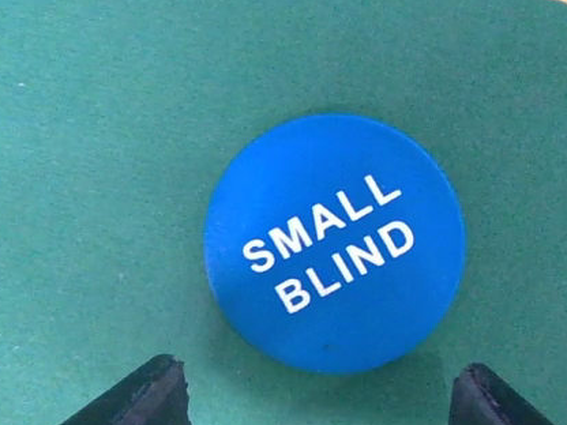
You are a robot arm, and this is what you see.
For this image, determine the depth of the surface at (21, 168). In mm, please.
Roughly 109 mm.
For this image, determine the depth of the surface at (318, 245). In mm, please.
Roughly 97 mm.
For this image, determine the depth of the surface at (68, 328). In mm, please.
Roughly 112 mm.
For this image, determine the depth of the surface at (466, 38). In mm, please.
Roughly 93 mm.
